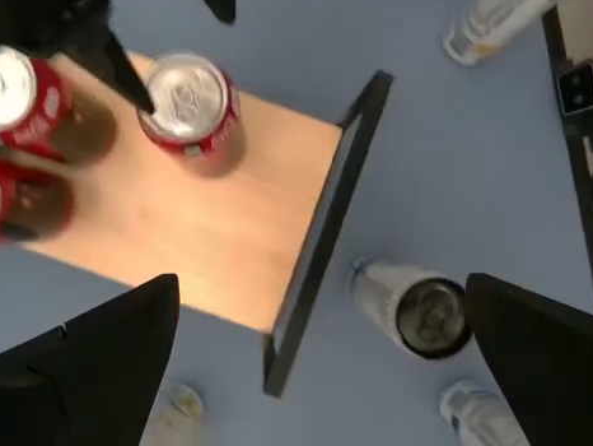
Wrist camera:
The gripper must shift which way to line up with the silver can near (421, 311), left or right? Right.
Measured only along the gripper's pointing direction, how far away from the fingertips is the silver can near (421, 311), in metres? 0.14 metres.
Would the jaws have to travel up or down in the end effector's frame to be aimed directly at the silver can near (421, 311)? Down.
